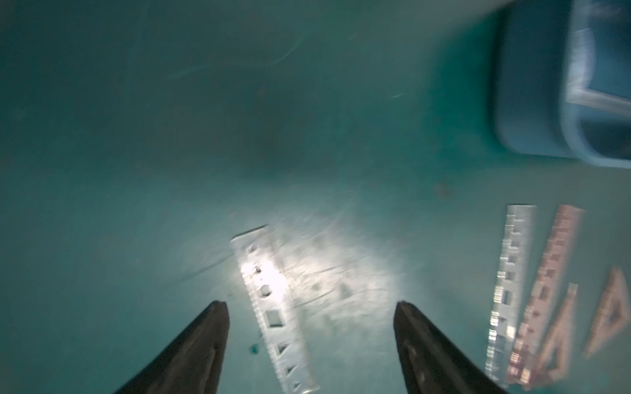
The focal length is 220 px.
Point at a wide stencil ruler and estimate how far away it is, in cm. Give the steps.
Location: (253, 245)
Opposite edges: (257, 319), (293, 307)
Size in pixels = sqrt((293 - 257)^2 + (319 - 307)^2) = 38 px
Actual size ≈ 3.3 cm
Distance = focal length * actual size / size in pixels = 220 * 3.3 / 38 = 19.1 cm
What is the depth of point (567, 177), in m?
0.248
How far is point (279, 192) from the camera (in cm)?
18.6
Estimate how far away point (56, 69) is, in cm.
14.7
